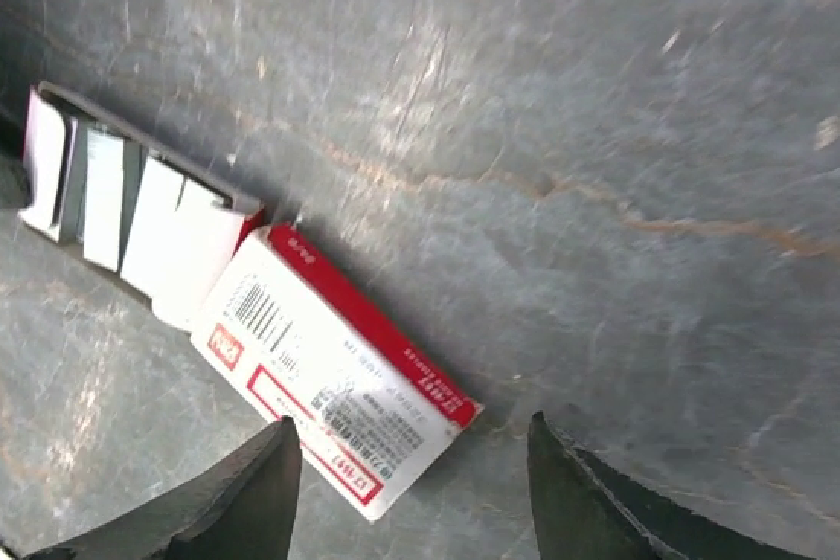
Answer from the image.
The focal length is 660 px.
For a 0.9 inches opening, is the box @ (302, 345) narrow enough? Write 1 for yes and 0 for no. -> 0
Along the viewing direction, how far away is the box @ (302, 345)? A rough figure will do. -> Somewhere near 0.16 meters.
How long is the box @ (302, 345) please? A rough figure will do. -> close to 0.07 meters
